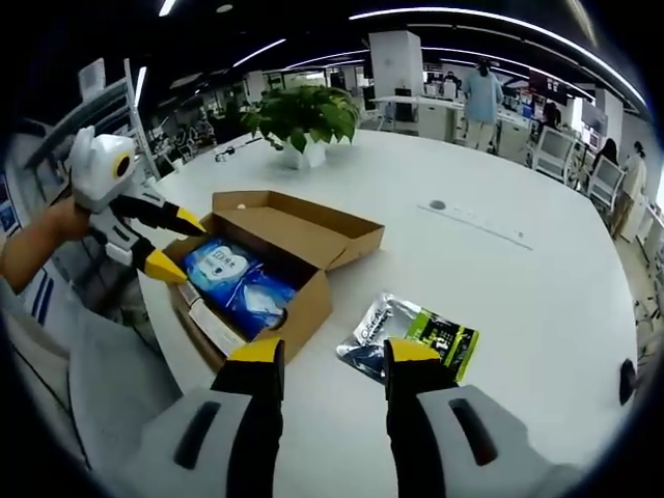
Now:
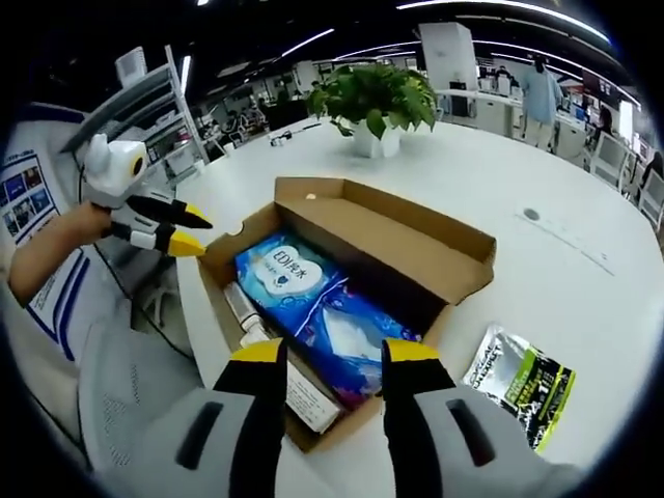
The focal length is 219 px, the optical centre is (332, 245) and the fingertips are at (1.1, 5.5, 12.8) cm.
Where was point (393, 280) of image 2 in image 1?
[289, 260]
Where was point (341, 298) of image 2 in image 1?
[258, 278]
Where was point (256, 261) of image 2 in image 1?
[200, 260]
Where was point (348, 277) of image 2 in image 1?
[263, 263]
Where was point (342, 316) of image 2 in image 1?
[257, 289]
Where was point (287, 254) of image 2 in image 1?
[223, 252]
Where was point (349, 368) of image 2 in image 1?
[258, 320]
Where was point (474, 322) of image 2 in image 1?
[366, 291]
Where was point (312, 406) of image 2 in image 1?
[233, 345]
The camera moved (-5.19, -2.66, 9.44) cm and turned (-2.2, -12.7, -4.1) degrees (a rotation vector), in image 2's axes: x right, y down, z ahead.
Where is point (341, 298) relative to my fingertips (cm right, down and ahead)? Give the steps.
Match in image 1: (258, 278)
Lens distortion: too large to triangulate
Depth by eye ≈ 23.0 cm
Right of the camera = (x − centre x) × depth ÷ focal length = (341 − 332) × 23.0 ÷ 219 = 0.9 cm
Down from the camera = (y − centre y) × depth ÷ focal length = (298 − 245) × 23.0 ÷ 219 = 5.6 cm
Offset = (right, down, depth) − fingertips = (0.9, 5.6, 23.0) − (1.1, 5.5, 12.8) = (-0.2, 0.1, 10.2) cm
If I closed now, would that point be between the fingertips? no
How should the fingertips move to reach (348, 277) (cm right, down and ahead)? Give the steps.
Match in image 1: (263, 263)
Lens distortion: too large to triangulate
Depth by eye ≈ 25.0 cm
Right of the camera = (x − centre x) × depth ÷ focal length = (348 − 332) × 25.0 ÷ 219 = 1.8 cm
Down from the camera = (y − centre y) × depth ÷ focal length = (277 − 245) × 25.0 ÷ 219 = 3.7 cm
Offset = (right, down, depth) − fingertips = (1.8, 3.7, 25.0) − (1.1, 5.5, 12.8) = (0.7, -1.8, 12.2) cm
If I closed now, would that point be between the fingertips? no
